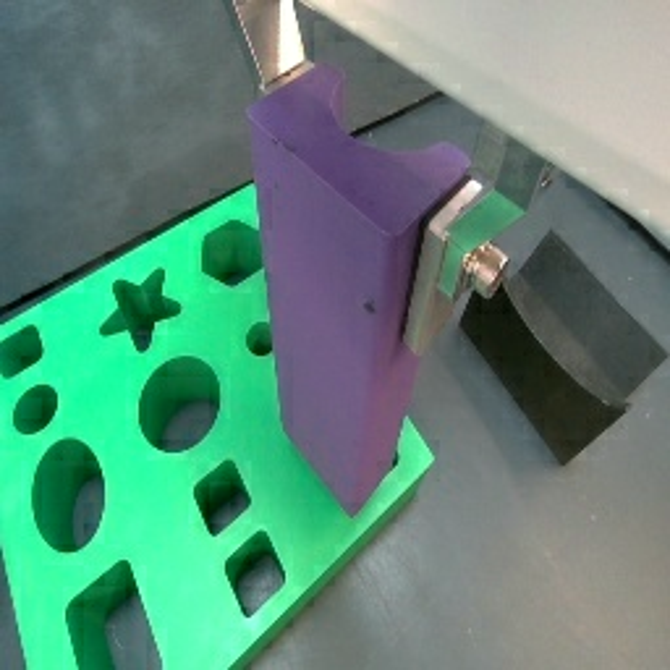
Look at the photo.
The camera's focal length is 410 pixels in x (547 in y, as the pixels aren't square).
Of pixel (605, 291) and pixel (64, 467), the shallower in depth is pixel (64, 467).
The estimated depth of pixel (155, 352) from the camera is 28.2 cm.
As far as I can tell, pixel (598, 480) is 31.2 cm from the camera.
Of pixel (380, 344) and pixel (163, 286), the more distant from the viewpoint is pixel (163, 286).
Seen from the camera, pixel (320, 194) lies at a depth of 11.5 cm.
